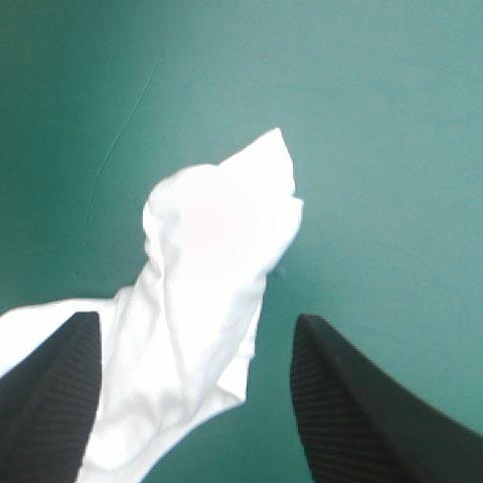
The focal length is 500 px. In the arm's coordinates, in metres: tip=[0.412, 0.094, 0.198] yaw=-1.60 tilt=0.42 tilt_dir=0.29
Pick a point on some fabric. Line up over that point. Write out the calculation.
Fabric: pixel (179, 329)
Spot straight below the gripper: (220, 305)
Gap right in the picture ~ -0.017 m
Gap up in the picture ~ -0.010 m
Picture right, in the arm's axes = (cos(yaw), sin(yaw)) = (cos(-1.60), sin(-1.60)) = (-0.029, -1.000)
Picture up, in the arm's axes = (-sin(yaw), cos(yaw)) = (1.000, -0.029)
Move = gap right * picture right + gap up * picture up = -0.017 * (-0.029, -1.000) + (-0.010) * (1.000, -0.029) = (-0.010, 0.017) m
New position = tip + move = (0.412, 0.094) + (-0.010, 0.017) = (0.402, 0.111) m
Length of the move = sqrt((-0.010)**2 + 0.017**2) = 0.01972 m
Lined up already (within 0.02 m)? 0.01972 < 0.02, so yes
